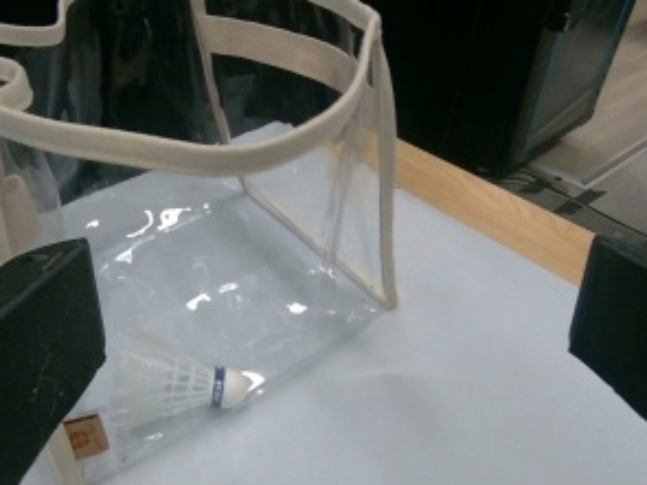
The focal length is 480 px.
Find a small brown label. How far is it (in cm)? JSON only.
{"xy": [84, 429], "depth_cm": 25.0}
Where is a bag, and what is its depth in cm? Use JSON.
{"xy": [145, 110], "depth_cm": 40.6}
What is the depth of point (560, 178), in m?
1.72
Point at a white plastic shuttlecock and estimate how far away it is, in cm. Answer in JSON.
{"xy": [167, 385], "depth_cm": 32.0}
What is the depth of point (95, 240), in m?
0.44
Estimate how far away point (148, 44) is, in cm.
37.7
